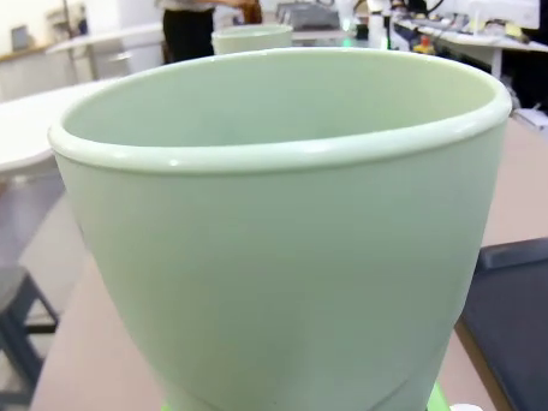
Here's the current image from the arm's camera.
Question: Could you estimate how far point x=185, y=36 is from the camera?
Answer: 2075 millimetres.

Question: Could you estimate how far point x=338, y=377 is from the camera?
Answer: 64 millimetres.

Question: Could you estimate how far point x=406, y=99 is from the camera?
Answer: 99 millimetres.

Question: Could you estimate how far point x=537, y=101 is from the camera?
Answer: 2082 millimetres.

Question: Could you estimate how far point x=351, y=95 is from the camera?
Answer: 110 millimetres.

